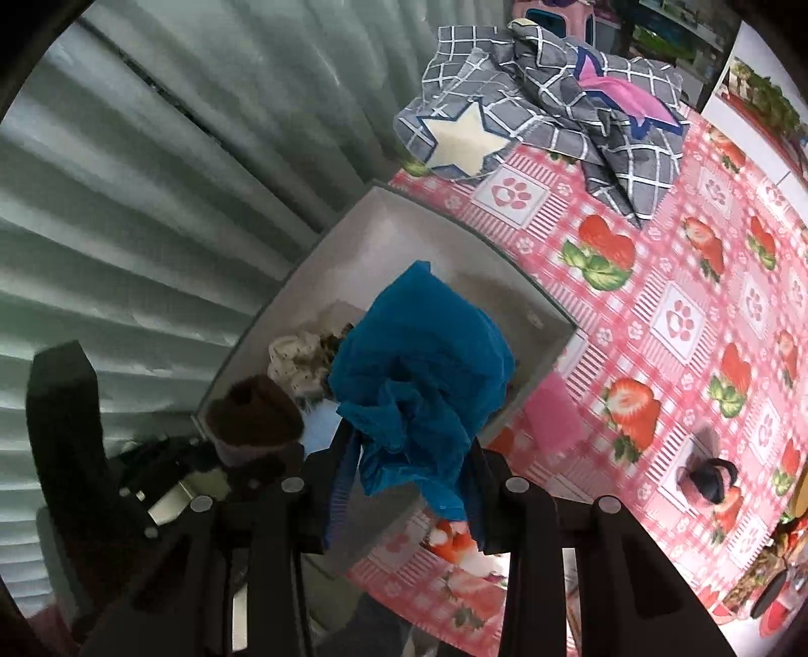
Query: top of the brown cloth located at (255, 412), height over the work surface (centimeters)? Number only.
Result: 18.1
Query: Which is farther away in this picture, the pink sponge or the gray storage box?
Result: gray storage box
